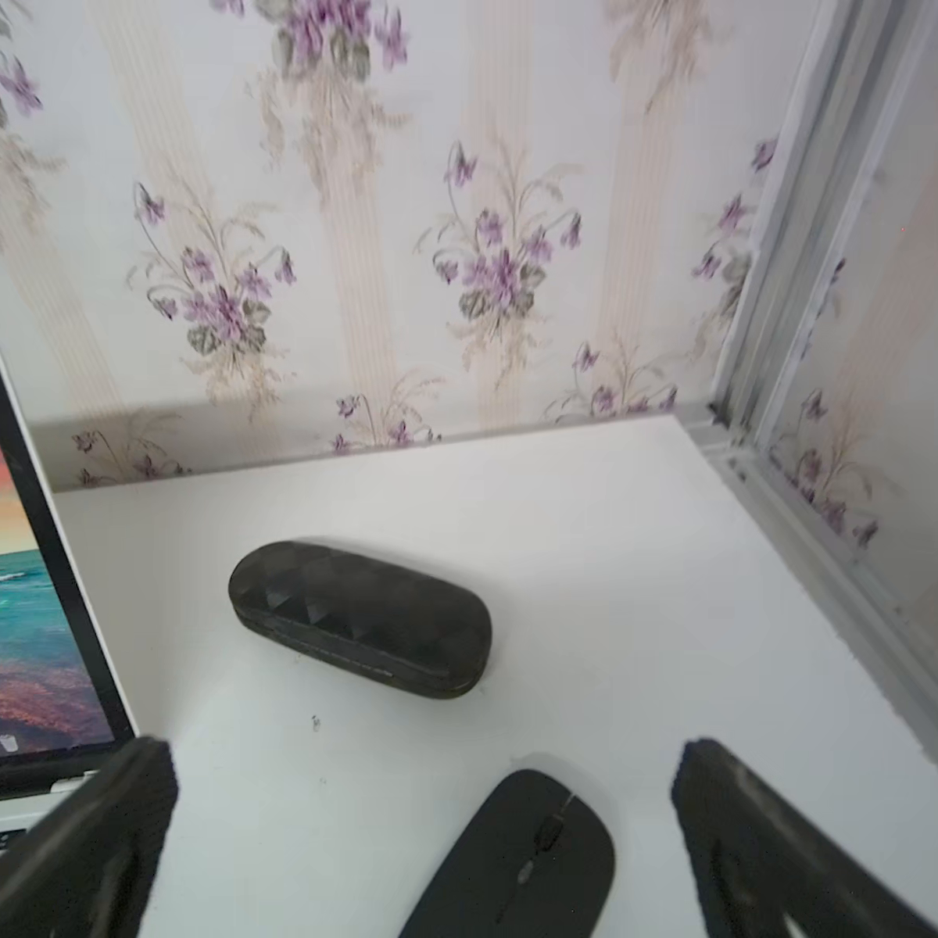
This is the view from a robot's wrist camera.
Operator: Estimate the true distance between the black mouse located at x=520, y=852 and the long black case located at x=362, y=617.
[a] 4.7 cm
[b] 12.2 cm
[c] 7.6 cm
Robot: [b]
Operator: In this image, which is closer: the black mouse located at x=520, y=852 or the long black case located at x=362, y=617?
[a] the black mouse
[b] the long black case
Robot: [a]
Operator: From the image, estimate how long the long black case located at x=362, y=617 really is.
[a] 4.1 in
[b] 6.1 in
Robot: [b]
